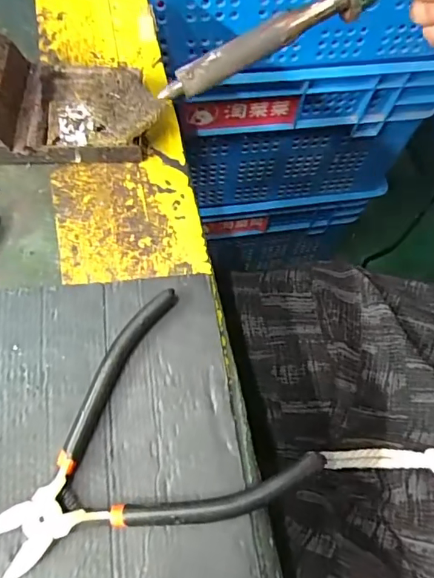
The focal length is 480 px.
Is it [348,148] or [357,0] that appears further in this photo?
[348,148]

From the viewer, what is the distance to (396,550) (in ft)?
1.07

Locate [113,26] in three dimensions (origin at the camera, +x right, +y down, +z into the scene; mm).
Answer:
(-83, -211, 380)

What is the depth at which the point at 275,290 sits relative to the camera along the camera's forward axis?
0.43m

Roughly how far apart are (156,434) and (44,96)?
0.24 m

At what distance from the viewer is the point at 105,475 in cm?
24.8

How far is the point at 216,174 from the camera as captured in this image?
0.74 meters

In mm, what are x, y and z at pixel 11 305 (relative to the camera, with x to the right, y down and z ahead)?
(-119, 9, 280)

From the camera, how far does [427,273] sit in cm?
127.4

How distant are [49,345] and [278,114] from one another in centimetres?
46.9

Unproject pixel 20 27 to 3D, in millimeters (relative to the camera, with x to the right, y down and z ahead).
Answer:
(-157, -210, 380)

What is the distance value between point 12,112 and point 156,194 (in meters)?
0.10

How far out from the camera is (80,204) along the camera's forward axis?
314 mm

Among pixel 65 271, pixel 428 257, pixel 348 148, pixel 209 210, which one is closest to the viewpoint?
pixel 65 271

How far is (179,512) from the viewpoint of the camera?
0.23 meters

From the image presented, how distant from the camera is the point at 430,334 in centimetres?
39.2

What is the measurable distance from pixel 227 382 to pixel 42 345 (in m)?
0.10

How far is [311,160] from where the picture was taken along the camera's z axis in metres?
0.74

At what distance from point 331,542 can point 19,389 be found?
0.22 m

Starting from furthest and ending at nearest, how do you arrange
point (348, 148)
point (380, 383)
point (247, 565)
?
point (348, 148) → point (380, 383) → point (247, 565)

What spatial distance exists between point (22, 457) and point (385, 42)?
55.3 cm

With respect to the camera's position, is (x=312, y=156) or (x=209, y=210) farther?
(x=209, y=210)

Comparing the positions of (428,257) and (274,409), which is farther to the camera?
(428,257)
